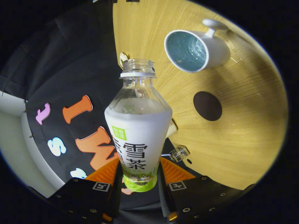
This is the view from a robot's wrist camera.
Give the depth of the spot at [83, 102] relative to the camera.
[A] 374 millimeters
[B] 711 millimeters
B
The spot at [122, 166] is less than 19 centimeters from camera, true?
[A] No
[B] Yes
B
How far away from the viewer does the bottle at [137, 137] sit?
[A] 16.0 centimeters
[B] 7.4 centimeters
B
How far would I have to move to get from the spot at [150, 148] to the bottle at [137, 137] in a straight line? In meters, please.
0.019 meters
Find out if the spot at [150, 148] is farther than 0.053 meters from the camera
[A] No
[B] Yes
B
